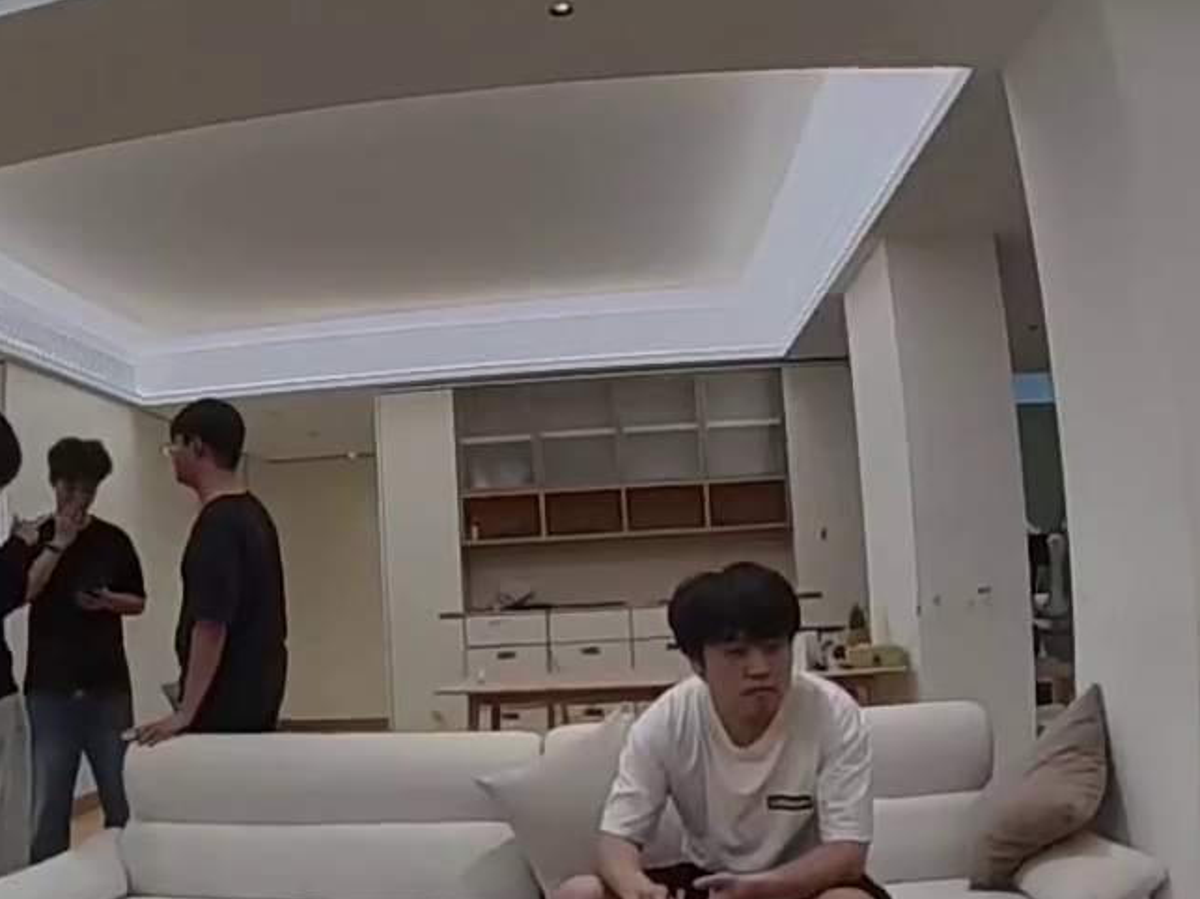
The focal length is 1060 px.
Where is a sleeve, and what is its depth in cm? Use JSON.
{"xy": [842, 795], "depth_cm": 180.7}
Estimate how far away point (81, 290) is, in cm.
503.6
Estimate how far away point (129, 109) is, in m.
2.474
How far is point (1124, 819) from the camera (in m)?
2.038
